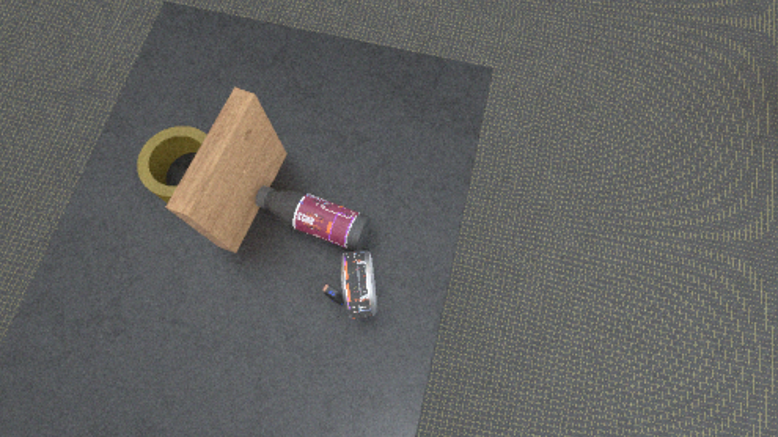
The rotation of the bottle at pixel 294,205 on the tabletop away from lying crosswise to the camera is 23 degrees.
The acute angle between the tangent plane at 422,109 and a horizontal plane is 0 degrees.
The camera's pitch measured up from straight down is 20 degrees.
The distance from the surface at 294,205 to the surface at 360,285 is 6.0 inches.
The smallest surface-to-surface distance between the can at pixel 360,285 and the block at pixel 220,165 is 5.9 inches.
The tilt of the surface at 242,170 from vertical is 0 degrees.
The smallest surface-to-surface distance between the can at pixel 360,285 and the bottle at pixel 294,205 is 0.3 inches.
